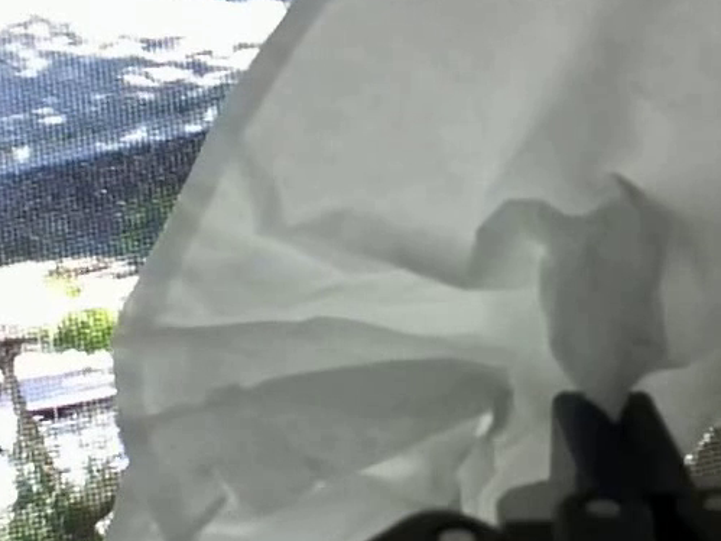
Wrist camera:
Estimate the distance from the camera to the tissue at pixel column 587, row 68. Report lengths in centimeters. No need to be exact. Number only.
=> 16
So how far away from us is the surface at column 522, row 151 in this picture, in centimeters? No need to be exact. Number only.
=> 16
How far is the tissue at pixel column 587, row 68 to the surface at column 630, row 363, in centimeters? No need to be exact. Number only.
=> 5
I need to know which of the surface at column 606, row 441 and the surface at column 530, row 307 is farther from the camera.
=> surface at column 530, row 307
